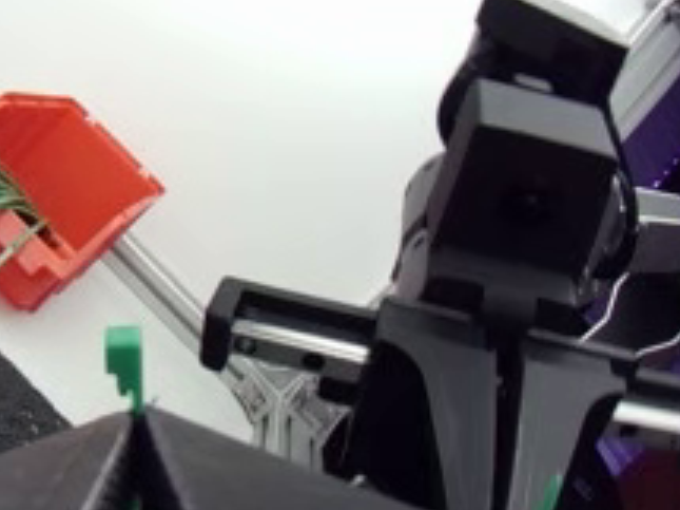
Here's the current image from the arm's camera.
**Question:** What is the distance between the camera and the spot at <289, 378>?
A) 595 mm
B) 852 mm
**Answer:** B

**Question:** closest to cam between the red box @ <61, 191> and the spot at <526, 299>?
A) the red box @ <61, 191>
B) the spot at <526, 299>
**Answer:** B

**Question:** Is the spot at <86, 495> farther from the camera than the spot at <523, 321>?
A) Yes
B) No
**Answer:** B

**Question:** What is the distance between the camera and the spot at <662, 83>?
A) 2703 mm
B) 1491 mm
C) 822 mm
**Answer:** C

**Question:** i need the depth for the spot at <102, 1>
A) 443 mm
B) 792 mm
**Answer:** B

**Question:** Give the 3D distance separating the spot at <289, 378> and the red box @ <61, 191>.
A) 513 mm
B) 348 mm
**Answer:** B

